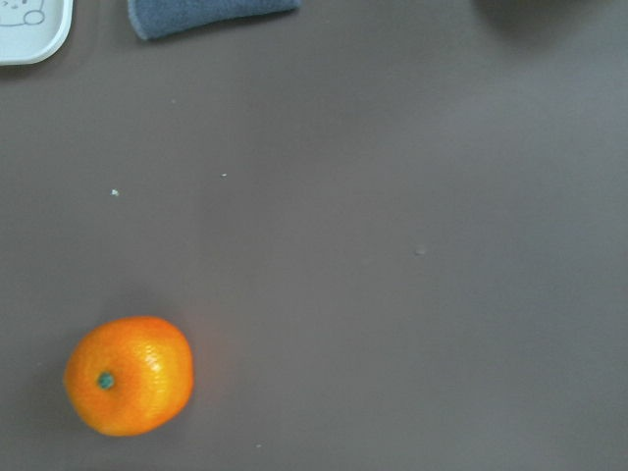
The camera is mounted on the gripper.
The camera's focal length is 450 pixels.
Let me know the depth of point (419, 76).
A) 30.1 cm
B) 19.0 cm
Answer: A
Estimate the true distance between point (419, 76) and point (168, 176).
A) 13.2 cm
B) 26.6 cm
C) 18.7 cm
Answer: C
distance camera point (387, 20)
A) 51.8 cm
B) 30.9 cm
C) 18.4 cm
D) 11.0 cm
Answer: B
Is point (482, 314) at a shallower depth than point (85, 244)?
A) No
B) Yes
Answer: B
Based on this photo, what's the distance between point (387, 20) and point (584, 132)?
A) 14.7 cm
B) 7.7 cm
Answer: A
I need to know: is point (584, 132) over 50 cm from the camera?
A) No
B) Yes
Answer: A
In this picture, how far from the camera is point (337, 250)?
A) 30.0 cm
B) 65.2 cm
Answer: A
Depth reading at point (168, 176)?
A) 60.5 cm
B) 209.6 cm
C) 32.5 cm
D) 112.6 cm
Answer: C
